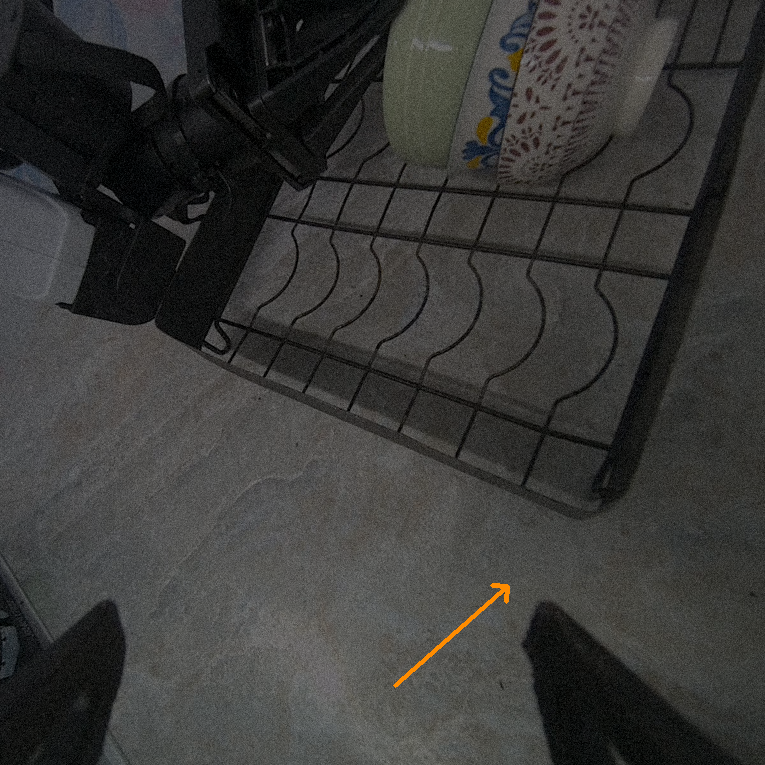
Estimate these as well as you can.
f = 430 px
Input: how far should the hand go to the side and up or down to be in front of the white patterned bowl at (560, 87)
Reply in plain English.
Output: 107 mm to the right and 114 mm up, then it's aligned.
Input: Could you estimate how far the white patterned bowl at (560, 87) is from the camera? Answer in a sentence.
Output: I'd estimate 202 mm.
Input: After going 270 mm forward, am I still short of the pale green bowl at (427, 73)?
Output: Nope
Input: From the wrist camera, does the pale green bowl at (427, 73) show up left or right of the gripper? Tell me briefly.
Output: Right, I think.
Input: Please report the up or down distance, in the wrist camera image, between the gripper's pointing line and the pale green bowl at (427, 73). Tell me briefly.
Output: A correction of 121 mm up.
